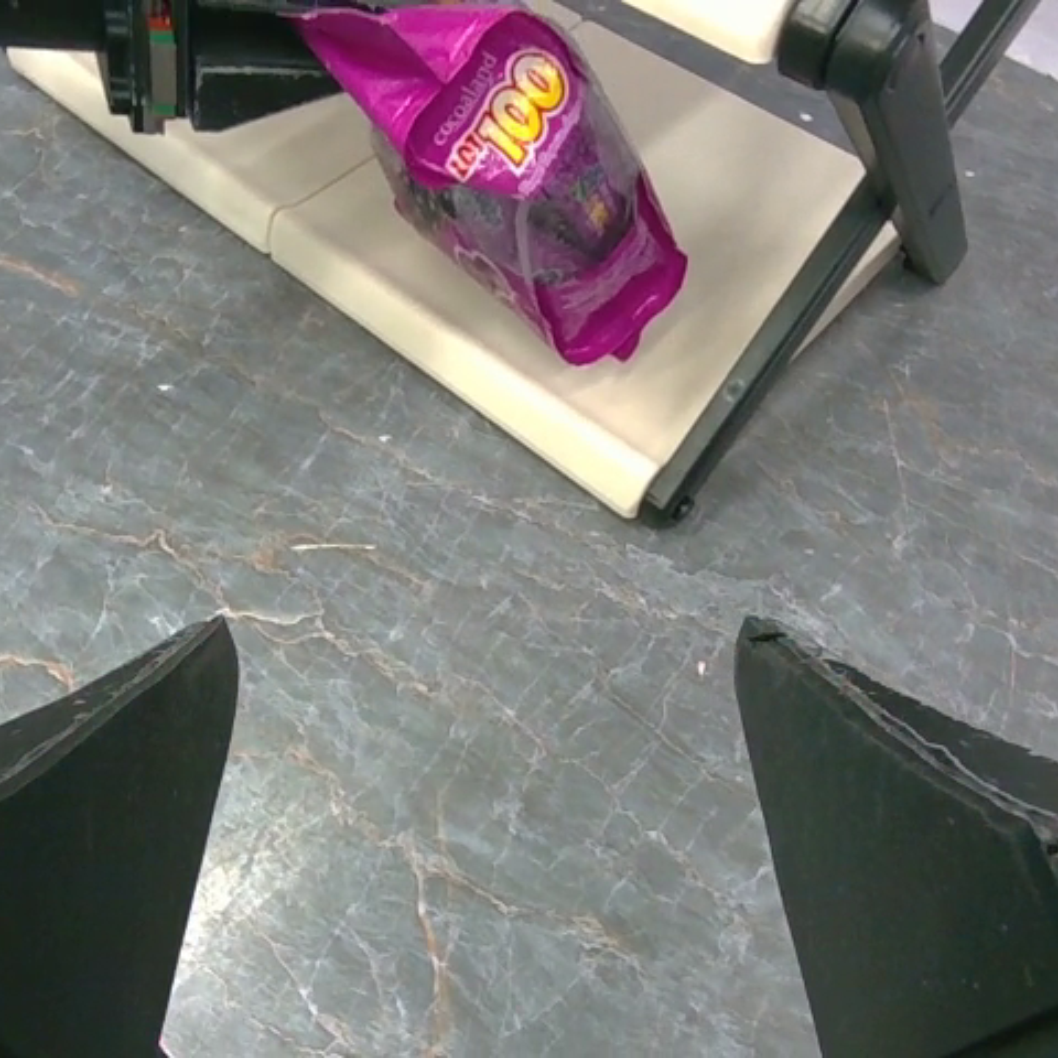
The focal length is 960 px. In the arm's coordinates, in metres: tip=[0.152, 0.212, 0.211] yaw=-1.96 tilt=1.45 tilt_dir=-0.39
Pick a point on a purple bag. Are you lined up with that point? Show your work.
Purple bag: at (508, 159)
Where the gripper would land if lowered vertically: (471, 906)
Gap right in the image ≈ 0.007 m
Gap up in the image ≈ 0.177 m
Image right, in the arm's axes = (cos(yaw), sin(yaw)) = (cos(-1.96), sin(-1.96)) = (-0.379, -0.925)
Image up, in the arm's axes = (-sin(yaw), cos(yaw)) = (0.925, -0.379)
Move = gap right · image right + gap up · image up = 0.007 · (-0.379, -0.925) + 0.177 · (0.925, -0.379) = (0.161, -0.074) m
New position = tip + move = (0.152, 0.212) + (0.161, -0.074) = (0.313, 0.138) m
Length of the move = √(0.161² + (-0.074)²) = 0.177 m
Lined up (within 0.02 m)? 0.177 ≥ 0.02, so no
